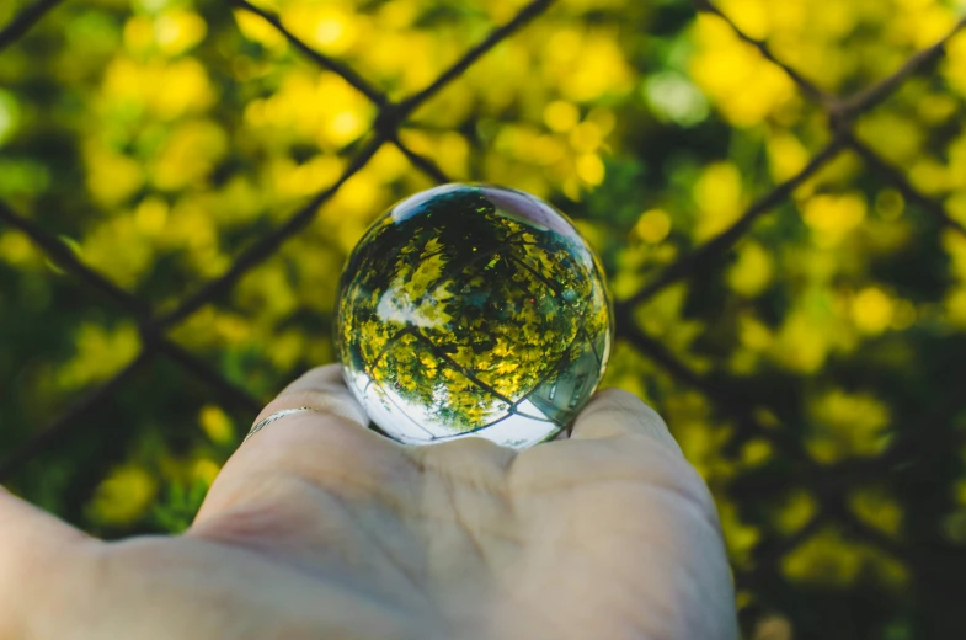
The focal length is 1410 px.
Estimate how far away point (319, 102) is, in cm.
39.6
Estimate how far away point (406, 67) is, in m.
0.40
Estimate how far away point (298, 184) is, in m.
0.39
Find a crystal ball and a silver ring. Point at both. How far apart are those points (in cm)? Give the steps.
Crystal ball: at (473, 319), depth ≈ 29.1 cm
Silver ring: at (275, 419), depth ≈ 30.5 cm
Offset across the image ≈ 4.8 cm
Depth offset = 30.5 − 29.1 = 1.4 cm
Distance = √(offset across the image² + depth offset²) = √(4.8² + 1.4²) = 5.0 cm
